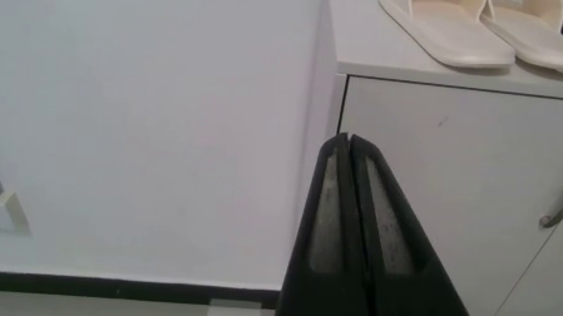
> Of the cabinet door at x=482, y=186 and pixel x=97, y=73, which lies nearer to the camera?
(A) pixel x=97, y=73
(B) the cabinet door at x=482, y=186
(B)
> Of pixel x=399, y=21 and pixel x=295, y=42, which has the smaller depth?
(A) pixel x=399, y=21
(B) pixel x=295, y=42
(A)
> What's the distance between pixel x=97, y=73 and the cabinet door at x=482, y=186?
(A) 602 millimetres
(B) 291 millimetres
(C) 141 millimetres
(D) 1245 millimetres
(A)
> So how far away from us is pixel x=556, y=271 in this picture?
(A) 220 millimetres
(B) 2314 millimetres
(C) 482 millimetres
(D) 1056 millimetres
(C)
